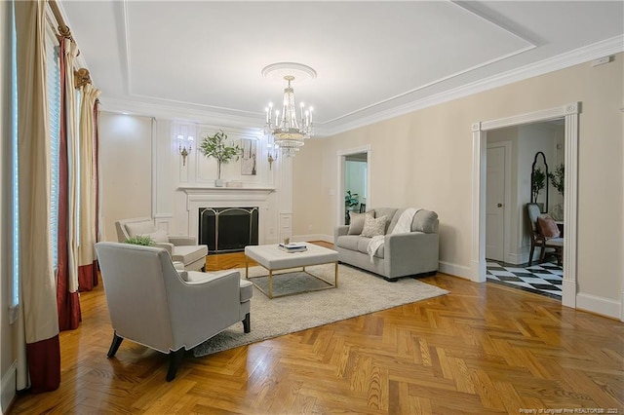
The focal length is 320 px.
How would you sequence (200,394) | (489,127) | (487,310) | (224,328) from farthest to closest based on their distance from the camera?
(489,127), (487,310), (224,328), (200,394)

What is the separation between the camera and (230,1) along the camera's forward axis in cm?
250

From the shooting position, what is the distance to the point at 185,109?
18.5 feet

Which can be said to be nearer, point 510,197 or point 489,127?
point 489,127

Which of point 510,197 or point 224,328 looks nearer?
point 224,328

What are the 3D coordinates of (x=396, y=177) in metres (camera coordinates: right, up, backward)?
(1.48, 0.52, -5.64)

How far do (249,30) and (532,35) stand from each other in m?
2.64

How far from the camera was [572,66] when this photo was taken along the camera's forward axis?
3.38 metres

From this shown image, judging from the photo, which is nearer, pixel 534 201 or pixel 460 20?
pixel 460 20

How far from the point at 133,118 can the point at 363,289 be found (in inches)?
189

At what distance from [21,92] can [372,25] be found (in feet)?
8.52

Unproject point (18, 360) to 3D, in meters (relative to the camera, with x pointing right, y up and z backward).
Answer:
(-1.65, -0.86, -1.80)

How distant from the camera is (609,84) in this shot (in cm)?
312

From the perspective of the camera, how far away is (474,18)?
2713mm

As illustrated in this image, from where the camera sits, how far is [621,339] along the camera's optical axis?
2607 mm

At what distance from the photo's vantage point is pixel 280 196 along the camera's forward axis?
7055 millimetres

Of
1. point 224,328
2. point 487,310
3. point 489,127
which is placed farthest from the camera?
point 489,127

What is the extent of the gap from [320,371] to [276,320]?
2.99 feet

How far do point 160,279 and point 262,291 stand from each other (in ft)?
6.21

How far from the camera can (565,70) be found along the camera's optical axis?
3.44 m

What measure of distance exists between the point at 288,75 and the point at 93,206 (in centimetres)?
290

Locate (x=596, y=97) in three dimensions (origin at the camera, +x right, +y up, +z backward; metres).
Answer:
(2.84, 1.10, -3.21)

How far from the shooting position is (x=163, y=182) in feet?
19.2
